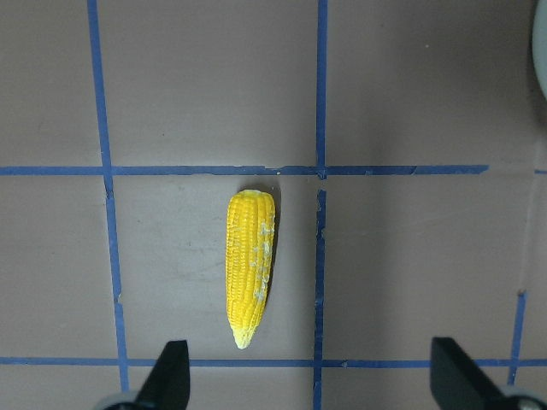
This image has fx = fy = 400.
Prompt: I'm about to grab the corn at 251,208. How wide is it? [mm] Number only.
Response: 47

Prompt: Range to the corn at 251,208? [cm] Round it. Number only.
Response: 41

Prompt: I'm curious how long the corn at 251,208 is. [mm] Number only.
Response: 183

